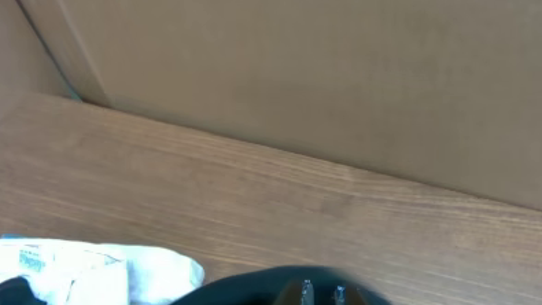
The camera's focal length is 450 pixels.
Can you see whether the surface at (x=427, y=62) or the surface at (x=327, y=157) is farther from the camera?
The surface at (x=327, y=157)
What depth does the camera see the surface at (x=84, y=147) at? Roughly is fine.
64 cm
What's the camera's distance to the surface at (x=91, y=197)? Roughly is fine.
58 cm
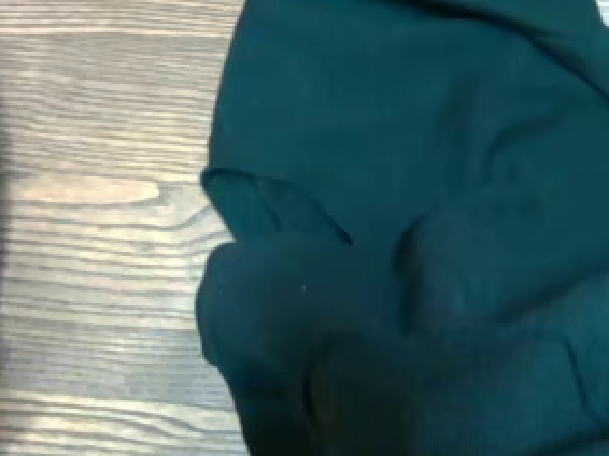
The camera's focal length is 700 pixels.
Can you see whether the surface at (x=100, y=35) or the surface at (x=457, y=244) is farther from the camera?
The surface at (x=100, y=35)
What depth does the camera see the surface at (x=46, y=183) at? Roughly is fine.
43 cm
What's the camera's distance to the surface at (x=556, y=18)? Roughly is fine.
39 cm
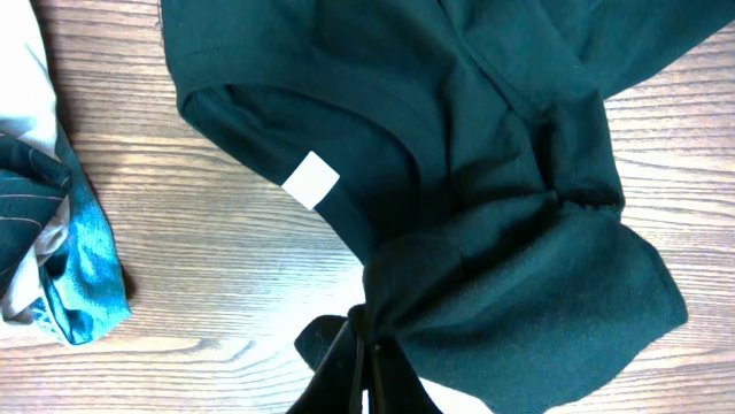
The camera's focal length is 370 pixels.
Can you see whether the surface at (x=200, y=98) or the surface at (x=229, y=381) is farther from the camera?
The surface at (x=229, y=381)
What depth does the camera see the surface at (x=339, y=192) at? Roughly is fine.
26 cm
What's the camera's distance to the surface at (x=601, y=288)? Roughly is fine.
22 cm
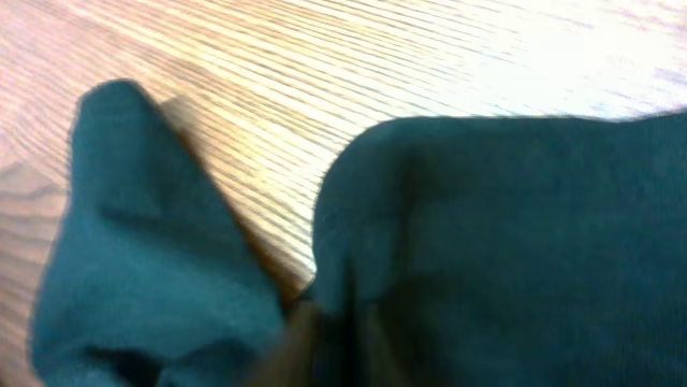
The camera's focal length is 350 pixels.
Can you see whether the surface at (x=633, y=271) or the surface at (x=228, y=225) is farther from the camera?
The surface at (x=228, y=225)
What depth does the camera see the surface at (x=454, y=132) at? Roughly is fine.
13 cm
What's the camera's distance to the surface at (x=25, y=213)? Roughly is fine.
19 cm
